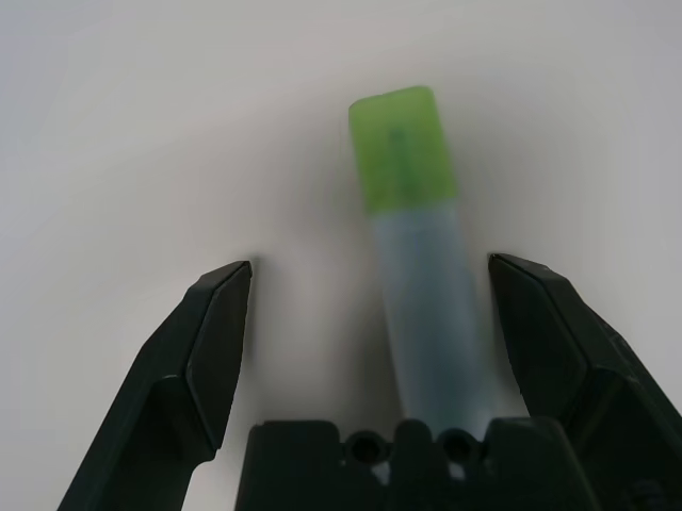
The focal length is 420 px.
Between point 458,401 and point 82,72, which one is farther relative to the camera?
point 82,72

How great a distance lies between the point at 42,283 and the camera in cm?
13.3

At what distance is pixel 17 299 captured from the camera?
13.4 centimetres

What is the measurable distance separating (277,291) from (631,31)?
0.396 ft

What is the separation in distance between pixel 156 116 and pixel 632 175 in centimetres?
14.1

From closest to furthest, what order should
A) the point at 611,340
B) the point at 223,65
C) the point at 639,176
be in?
the point at 611,340 → the point at 639,176 → the point at 223,65

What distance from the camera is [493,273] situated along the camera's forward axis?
11.8 cm

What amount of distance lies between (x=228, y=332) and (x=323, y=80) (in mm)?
80

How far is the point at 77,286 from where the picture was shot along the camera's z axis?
0.131 meters

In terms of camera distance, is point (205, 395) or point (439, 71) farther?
point (439, 71)

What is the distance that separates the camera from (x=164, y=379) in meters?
0.076

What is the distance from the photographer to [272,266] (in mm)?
122

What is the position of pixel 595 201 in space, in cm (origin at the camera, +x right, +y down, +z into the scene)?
(6.6, -1.5, 11.0)

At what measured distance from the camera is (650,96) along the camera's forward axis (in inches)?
4.37

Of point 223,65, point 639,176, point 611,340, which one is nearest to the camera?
point 611,340

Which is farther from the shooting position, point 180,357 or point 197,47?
point 197,47

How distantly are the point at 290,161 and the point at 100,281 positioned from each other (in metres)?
0.070

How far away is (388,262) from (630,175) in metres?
0.067

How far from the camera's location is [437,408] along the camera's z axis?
0.111 meters

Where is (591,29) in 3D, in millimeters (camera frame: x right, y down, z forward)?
(69, -64, 116)

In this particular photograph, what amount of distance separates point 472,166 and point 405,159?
1.9 centimetres

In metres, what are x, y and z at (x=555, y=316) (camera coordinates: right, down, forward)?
(0.043, 0.012, 0.085)

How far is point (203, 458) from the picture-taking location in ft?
0.291
